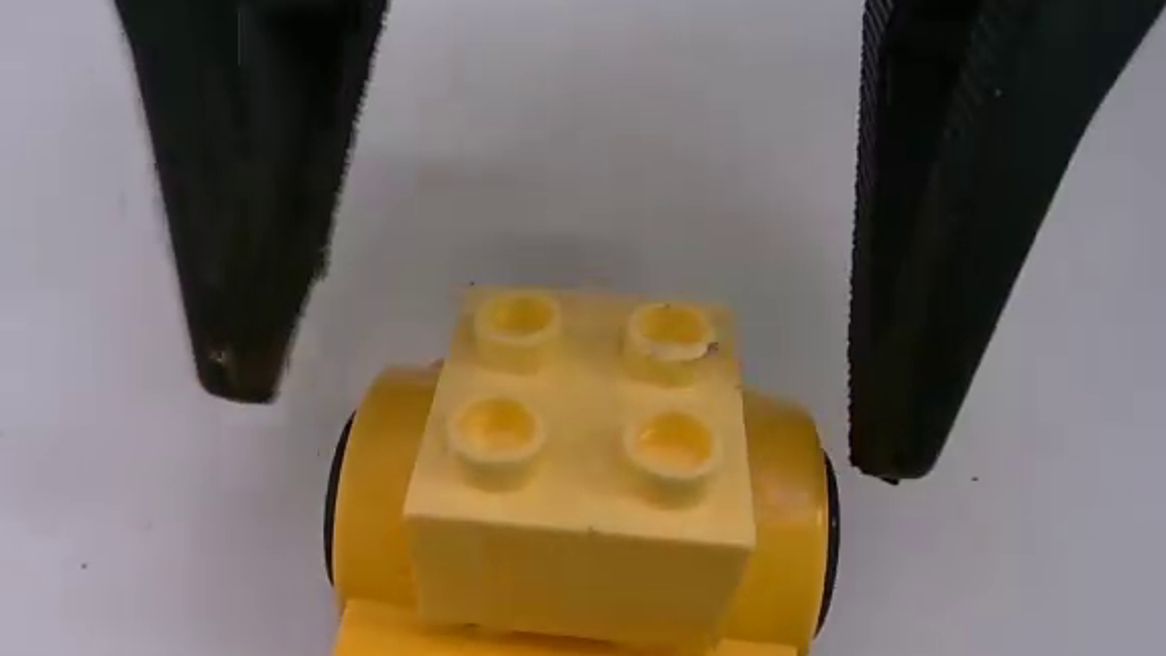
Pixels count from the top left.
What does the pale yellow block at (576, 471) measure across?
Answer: 31 mm
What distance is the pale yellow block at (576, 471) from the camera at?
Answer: 75 mm
